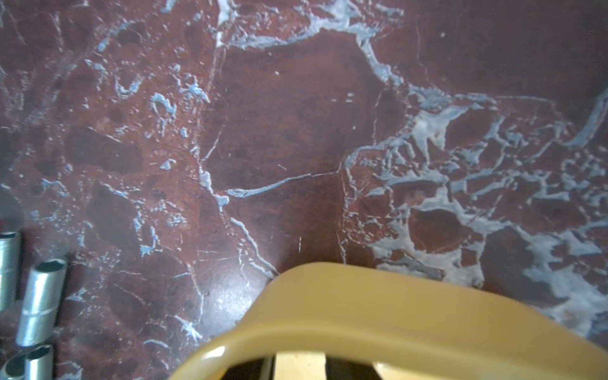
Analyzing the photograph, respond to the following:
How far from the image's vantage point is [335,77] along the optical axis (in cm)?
10.4

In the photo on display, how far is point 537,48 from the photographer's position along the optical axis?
3.57 inches

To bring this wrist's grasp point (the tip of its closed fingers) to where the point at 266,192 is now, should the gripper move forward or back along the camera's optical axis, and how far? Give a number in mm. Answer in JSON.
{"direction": "forward", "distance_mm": 18}

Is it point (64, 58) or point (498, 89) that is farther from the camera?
point (64, 58)

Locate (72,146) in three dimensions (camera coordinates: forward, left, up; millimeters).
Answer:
(129, 137, 23)

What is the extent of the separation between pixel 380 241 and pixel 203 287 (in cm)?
10.0

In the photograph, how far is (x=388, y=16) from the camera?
9.8 centimetres

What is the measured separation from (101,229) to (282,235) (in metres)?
0.11

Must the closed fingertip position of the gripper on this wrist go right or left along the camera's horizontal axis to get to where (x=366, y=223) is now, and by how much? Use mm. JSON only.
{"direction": "right", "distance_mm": 33}

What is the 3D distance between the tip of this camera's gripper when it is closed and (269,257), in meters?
0.03

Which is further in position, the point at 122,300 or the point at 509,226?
the point at 122,300

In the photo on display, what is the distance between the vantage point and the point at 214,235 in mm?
119

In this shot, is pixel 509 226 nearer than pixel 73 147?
Yes

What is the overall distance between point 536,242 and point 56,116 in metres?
0.26

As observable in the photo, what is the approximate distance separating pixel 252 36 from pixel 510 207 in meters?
0.14

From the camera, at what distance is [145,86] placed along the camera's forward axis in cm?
11.9

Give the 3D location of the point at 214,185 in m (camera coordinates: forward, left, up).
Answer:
(0.117, 0.047, 0.001)

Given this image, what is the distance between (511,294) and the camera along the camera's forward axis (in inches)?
3.87

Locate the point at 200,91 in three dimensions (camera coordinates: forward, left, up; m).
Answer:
(0.114, 0.053, 0.048)

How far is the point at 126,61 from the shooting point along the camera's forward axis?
0.392 feet

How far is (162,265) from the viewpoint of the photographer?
0.12 m

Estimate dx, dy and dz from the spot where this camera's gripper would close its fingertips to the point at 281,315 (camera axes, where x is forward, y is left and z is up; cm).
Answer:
(-2.9, 0.6, 1.4)

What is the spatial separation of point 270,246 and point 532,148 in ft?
0.42

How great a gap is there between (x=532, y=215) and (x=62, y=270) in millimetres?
254

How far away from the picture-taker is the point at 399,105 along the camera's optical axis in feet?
0.33
